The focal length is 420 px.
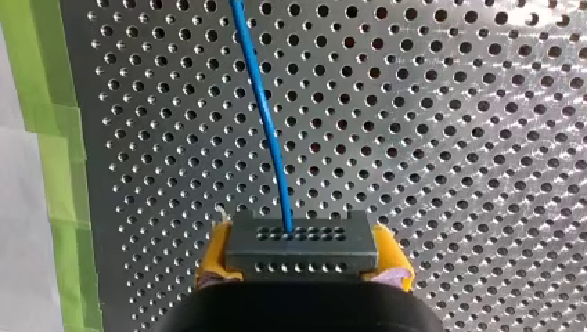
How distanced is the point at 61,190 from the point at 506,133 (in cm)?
37.2

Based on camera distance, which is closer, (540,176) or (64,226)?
(540,176)

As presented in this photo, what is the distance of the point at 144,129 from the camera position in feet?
1.12

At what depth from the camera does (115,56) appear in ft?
1.05

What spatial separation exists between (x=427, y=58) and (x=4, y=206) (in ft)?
1.28

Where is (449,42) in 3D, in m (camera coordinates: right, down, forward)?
(0.107, -0.095, 0.292)

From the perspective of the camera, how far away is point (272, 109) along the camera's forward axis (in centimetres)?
32.3

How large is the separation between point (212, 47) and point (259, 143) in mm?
80

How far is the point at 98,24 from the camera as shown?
311 mm

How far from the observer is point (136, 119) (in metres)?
0.34

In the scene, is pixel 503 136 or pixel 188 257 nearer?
pixel 503 136

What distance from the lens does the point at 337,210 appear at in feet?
1.15

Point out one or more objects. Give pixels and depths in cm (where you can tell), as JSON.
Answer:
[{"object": "thin blue cable", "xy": [267, 118]}, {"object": "dark grey rectangular connector", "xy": [302, 240]}, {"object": "silver perforated table", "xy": [449, 139], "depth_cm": 31.8}]

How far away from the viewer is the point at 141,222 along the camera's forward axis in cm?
37.5

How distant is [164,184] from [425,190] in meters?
0.22

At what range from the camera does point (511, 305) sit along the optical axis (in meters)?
0.37

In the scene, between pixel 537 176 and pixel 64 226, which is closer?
pixel 537 176

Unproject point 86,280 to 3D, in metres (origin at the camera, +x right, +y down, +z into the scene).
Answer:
(-0.203, 0.100, 0.408)
